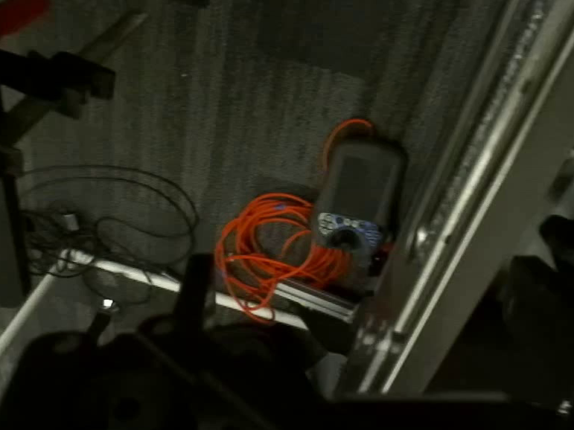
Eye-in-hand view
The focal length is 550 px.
**Question:** What depth does the camera see the floor located at <242, 76> at?
[A] 0.6 meters
[B] 0.3 meters
[C] 1.2 meters
**Answer:** [C] 1.2 meters

**Question:** Order the point at <32, 17> and the point at <197, 111> by distance to the camera: which is closest?
[A] the point at <197, 111>
[B] the point at <32, 17>
**Answer:** [B] the point at <32, 17>

**Question:** How far is the point at <159, 211> from where the picture was taken?
[A] 0.9 meters
[B] 1.5 meters
**Answer:** [B] 1.5 meters

**Question:** From the camera's point of view, which is nearer: the point at <548, 13> or the point at <120, 254>?
[A] the point at <548, 13>
[B] the point at <120, 254>
**Answer:** [A] the point at <548, 13>

**Question:** What is the Euclidean distance between the point at <251, 312> and the floor located at <242, 76>?
[A] 0.7 meters
[B] 0.4 meters
**Answer:** [A] 0.7 meters

**Question:** How far does the point at <120, 206> lie from the point of view of this shot?
[A] 1.5 meters
[B] 3.0 meters
**Answer:** [A] 1.5 meters

